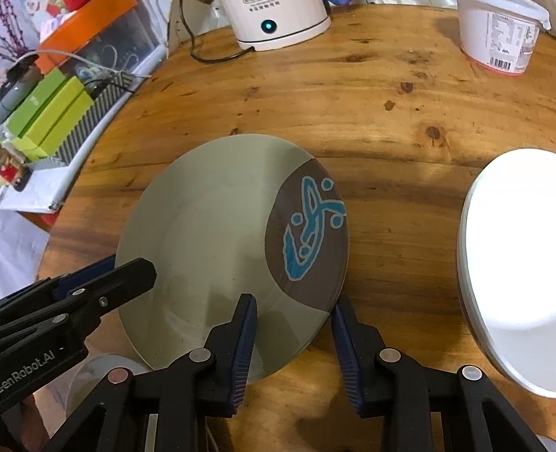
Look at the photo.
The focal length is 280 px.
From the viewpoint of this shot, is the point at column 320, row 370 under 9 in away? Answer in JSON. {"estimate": true}
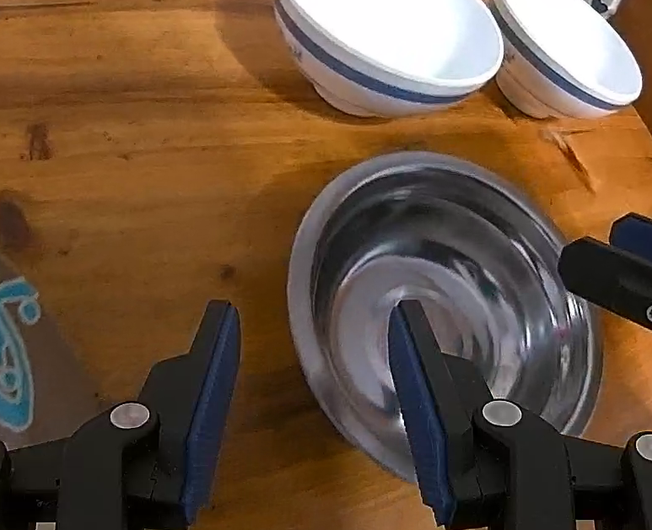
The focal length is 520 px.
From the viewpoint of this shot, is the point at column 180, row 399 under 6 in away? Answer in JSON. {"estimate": true}
